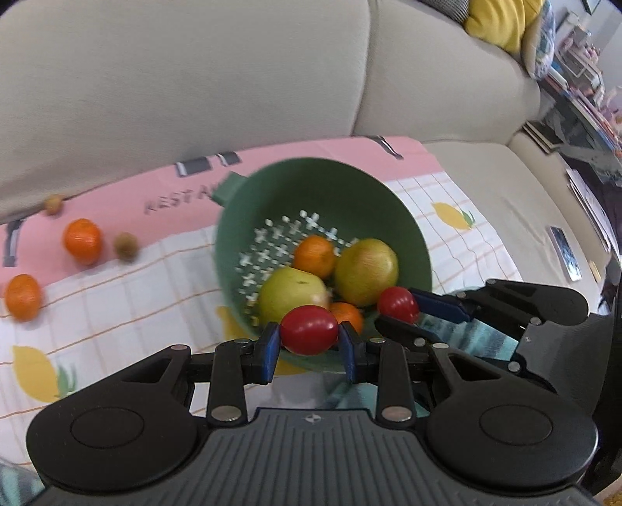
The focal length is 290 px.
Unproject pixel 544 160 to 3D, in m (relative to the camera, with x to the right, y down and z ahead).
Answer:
(0.800, -0.343, 0.713)

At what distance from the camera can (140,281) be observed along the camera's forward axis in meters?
0.243

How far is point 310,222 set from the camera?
12.62 inches

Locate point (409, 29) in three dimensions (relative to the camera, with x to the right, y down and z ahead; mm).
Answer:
(171, -403, 367)

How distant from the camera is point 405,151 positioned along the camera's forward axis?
0.476 meters

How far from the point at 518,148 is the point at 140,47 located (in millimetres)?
1077

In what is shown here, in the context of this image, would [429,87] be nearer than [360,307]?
No

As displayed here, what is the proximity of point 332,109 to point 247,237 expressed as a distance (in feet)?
0.882

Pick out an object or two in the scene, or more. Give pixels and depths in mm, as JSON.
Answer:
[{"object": "red tomato", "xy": [309, 330], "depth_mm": 131}, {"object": "green colander", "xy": [272, 183], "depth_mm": 261}]

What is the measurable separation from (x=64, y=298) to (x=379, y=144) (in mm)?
501

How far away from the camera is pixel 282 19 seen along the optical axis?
274 millimetres

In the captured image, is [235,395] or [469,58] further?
[469,58]

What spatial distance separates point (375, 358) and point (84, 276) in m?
0.283

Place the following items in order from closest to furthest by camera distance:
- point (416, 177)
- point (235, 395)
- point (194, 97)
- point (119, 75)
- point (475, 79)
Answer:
point (235, 395), point (119, 75), point (194, 97), point (416, 177), point (475, 79)

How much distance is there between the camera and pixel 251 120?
35.3cm

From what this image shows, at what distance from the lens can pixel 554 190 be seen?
0.671m

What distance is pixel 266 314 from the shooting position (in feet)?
0.738

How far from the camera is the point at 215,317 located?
0.247 meters
